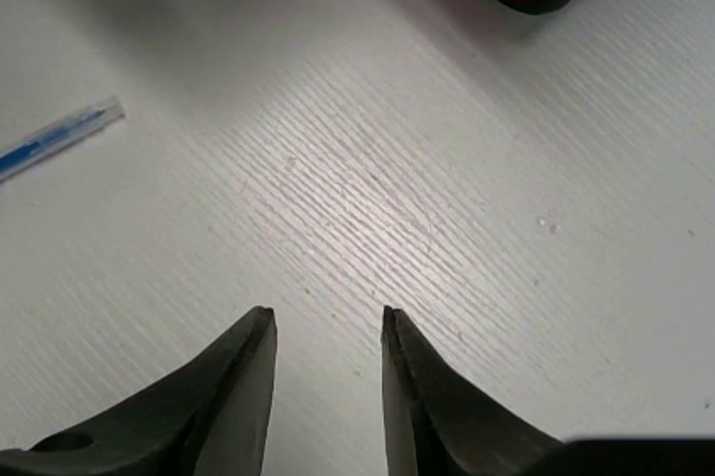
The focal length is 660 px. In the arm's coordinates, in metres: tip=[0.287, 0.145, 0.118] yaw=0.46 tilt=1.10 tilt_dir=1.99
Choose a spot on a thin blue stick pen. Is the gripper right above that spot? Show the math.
Thin blue stick pen: at (75, 127)
Spot straight below the gripper: (319, 351)
Gap right in the image ≈ -0.096 m
Gap up in the image ≈ 0.085 m
Image right, in the arm's axes = (cos(yaw), sin(yaw)) = (cos(0.46), sin(0.46)) = (0.896, 0.444)
Image up, in the arm's axes = (-sin(yaw), cos(yaw)) = (-0.444, 0.896)
Move = gap right * image right + gap up * image up = -0.096 * (0.896, 0.444) + 0.085 * (-0.444, 0.896) = (-0.124, 0.034) m
Goal = tip + move = (0.287, 0.145) + (-0.124, 0.034) = (0.163, 0.179) m
Distance to move = sqrt((-0.124)^2 + 0.034^2) = 0.129 m
Lined up (within 0.02 m)? 0.129 >= 0.02, so no
